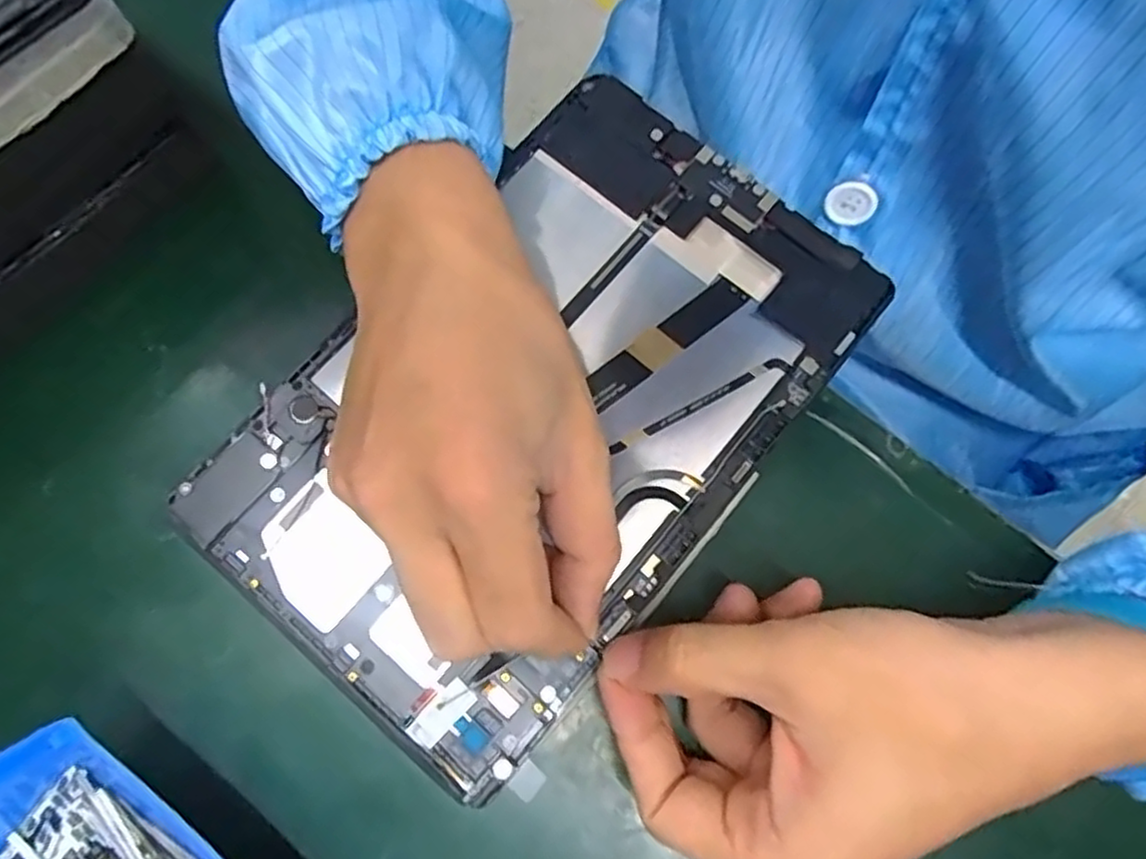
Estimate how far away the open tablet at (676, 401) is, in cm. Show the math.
Opposite edges: (763, 185), (320, 672)
Physical size ≈ 24.1 cm
Size in pixels = √((763 − 320)² + (672 − 185)²) = 658 px
Focal length ≈ 690 px
Depth = focal length × physical size / size in pixels = 690 × 24.1 / 658 = 25.3 cm
